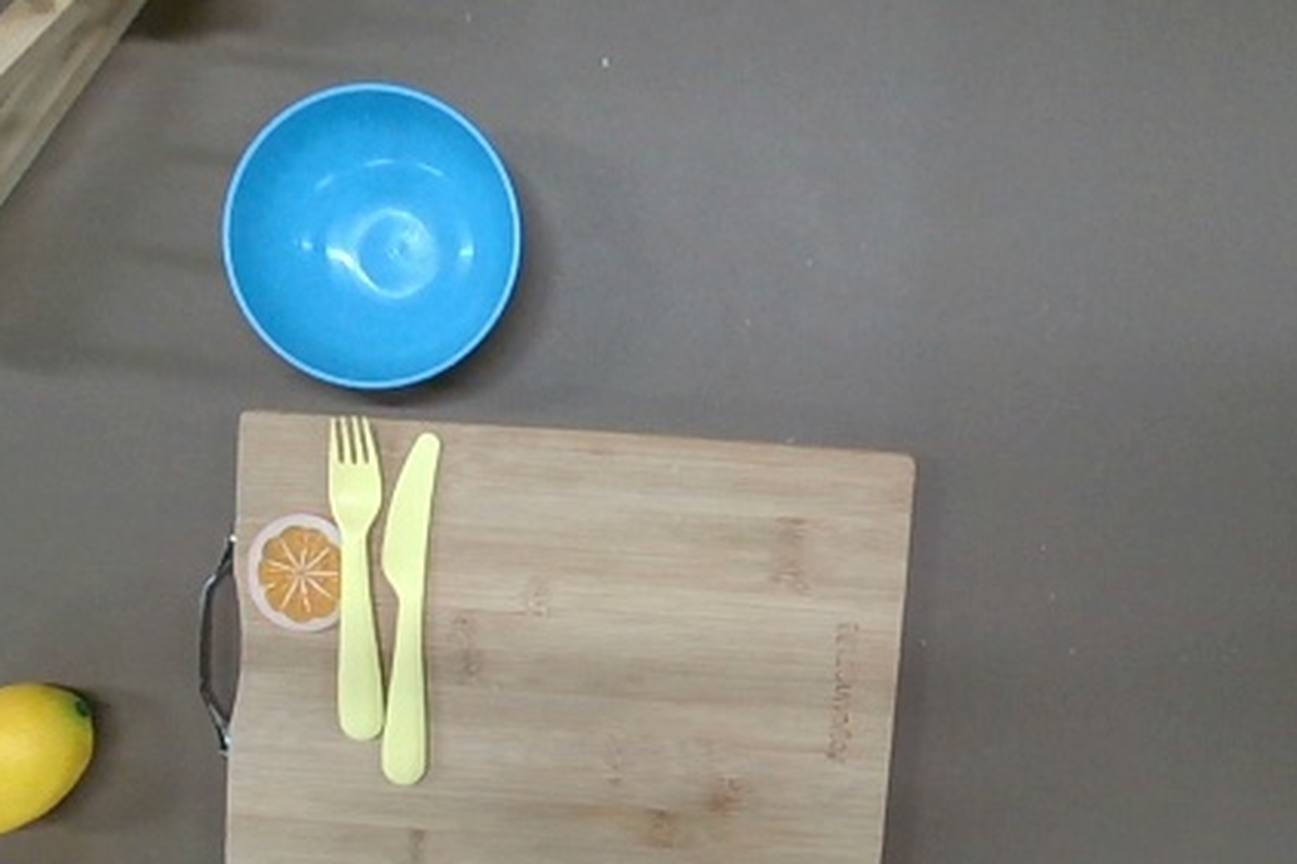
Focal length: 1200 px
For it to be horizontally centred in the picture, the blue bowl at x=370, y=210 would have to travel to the right.
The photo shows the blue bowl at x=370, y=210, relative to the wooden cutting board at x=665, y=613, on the left.
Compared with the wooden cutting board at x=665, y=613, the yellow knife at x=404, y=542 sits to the left in the photo.
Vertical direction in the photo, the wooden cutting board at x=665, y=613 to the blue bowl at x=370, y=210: up.
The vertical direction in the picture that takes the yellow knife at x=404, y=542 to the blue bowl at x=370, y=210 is up.
